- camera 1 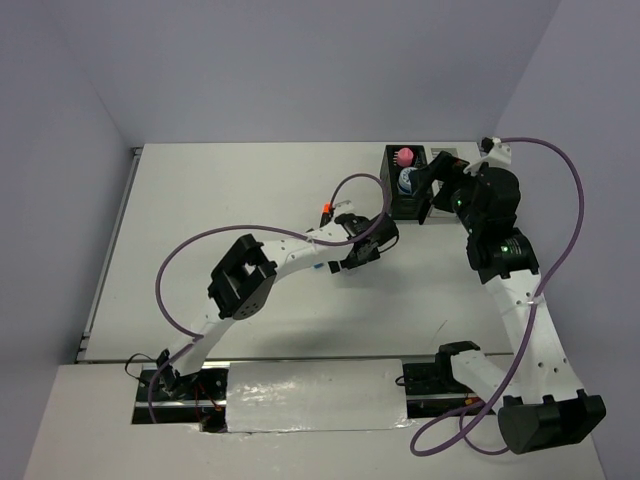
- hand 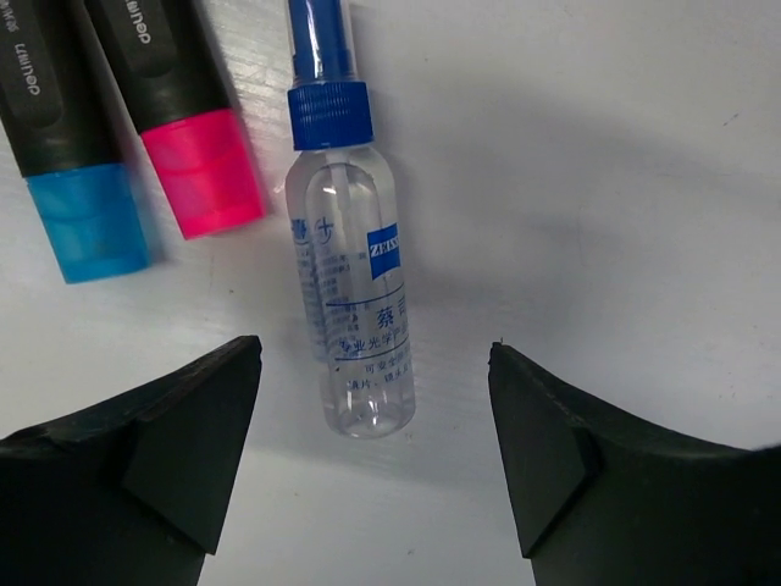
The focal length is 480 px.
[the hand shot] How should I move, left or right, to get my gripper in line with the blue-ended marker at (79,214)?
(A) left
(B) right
A
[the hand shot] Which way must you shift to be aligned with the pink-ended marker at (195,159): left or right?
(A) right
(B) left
B
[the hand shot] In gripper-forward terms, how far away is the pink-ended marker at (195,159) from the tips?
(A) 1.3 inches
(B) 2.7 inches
A
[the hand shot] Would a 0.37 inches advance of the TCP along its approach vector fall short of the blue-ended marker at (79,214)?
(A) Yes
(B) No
A
